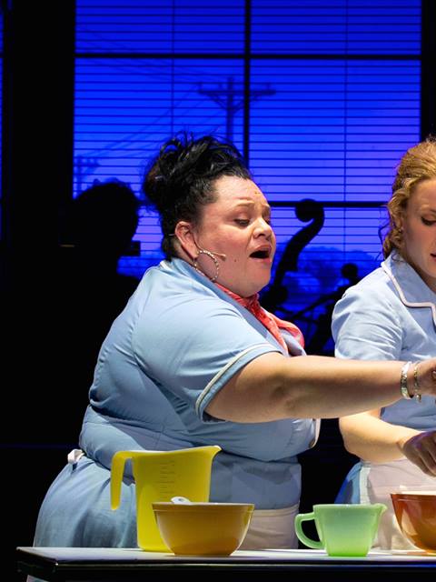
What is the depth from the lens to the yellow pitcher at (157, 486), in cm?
531.6
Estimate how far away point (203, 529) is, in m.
5.14
